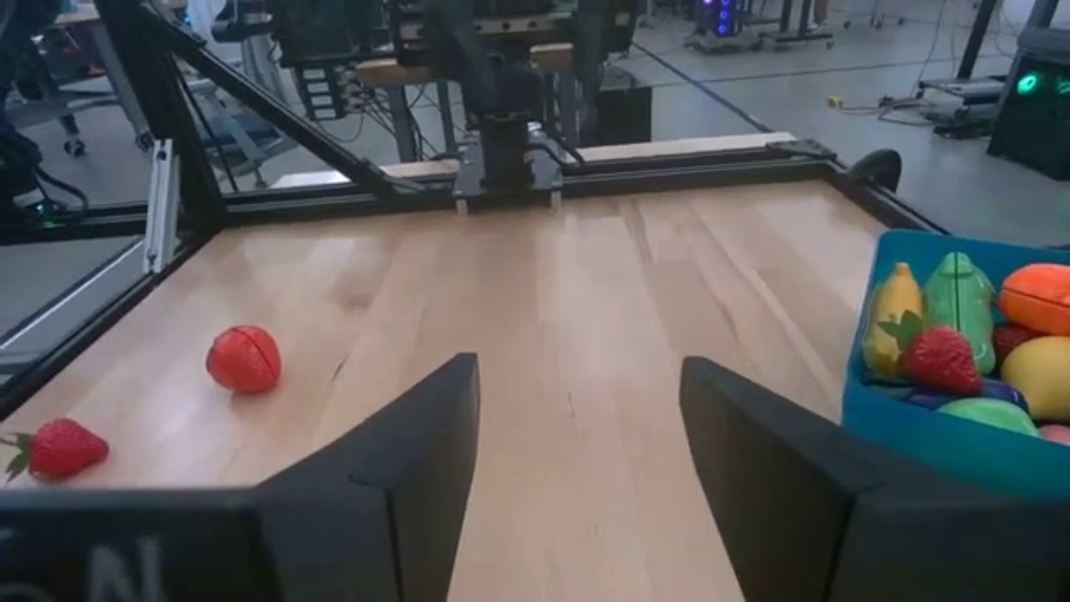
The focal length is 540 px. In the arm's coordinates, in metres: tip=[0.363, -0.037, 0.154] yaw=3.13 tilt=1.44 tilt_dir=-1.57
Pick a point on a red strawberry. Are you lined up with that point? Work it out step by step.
Red strawberry: pixel (938, 365)
Where the gripper would land if lowered straight down: below the image
Gap right in the image ≈ 0.193 m
Gap up in the image ≈ 0.144 m
Image right, in the arm's axes = (cos(yaw), sin(yaw)) = (cos(3.13), sin(3.13)) = (-1.000, 0.012)
Image up, in the arm's axes = (-sin(yaw), cos(yaw)) = (-0.012, -1.000)
Move = gap right · image right + gap up · image up = 0.193 · (-1.000, 0.012) + 0.144 · (-0.012, -1.000) = (-0.195, -0.142) m
Target = tip + move = (0.363, -0.037) + (-0.195, -0.142) = (0.168, -0.179) m
Distance to move = √((-0.195)² + (-0.142)²) = 0.241 m
Lined up (within 0.02 m)? 0.241 ≥ 0.02, so no
